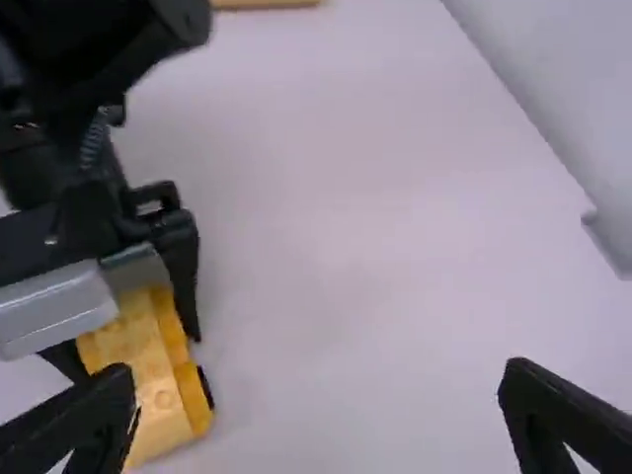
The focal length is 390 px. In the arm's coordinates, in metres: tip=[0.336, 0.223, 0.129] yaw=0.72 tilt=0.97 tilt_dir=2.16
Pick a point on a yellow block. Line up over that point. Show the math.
Yellow block: at (145, 340)
Where the gripper would land: (270, 427)
Offset right in the picture: about -0.073 m
Offset up in the picture: about 0.040 m
Picture right, in the arm's axes = (cos(yaw), sin(yaw)) = (cos(0.72), sin(0.72)) = (0.752, 0.659)
Picture up, in the arm's axes = (-sin(yaw), cos(yaw)) = (-0.659, 0.752)
Move = offset right * picture right + offset up * picture up = -0.073 * (0.752, 0.659) + 0.040 * (-0.659, 0.752) = (-0.081, -0.018) m
New position = tip + move = (0.336, 0.223) + (-0.081, -0.018) = (0.255, 0.205) m
Length of the move = sqrt((-0.081)^2 + (-0.018)^2) = 0.083 m
Lined up already (within 0.02 m)? 0.083 >= 0.02, so no
